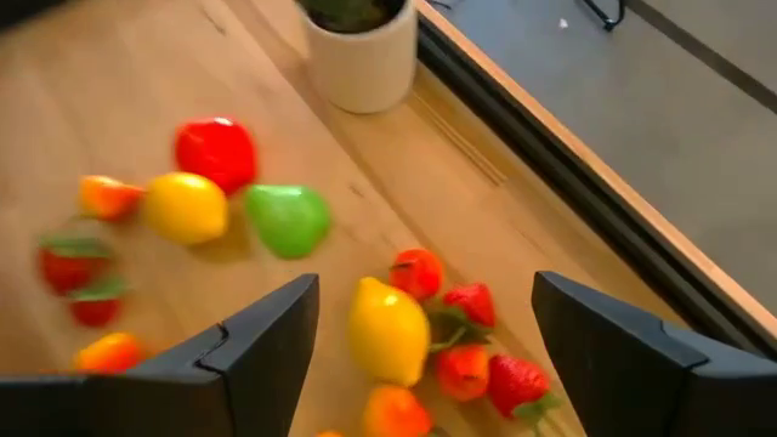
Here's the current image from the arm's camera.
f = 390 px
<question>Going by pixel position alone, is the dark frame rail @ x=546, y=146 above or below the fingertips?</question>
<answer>above</answer>
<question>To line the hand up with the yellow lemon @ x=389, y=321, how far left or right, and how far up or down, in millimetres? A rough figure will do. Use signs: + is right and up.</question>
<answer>[-14, -66]</answer>
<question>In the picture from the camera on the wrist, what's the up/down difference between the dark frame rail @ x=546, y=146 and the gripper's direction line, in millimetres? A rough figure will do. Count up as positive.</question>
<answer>8</answer>
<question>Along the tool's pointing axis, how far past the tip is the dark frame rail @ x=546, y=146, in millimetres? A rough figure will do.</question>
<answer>173</answer>
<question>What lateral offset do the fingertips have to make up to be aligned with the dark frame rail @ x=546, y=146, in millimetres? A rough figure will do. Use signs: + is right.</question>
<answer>92</answer>
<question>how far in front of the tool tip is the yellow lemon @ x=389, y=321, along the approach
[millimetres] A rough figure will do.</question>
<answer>78</answer>
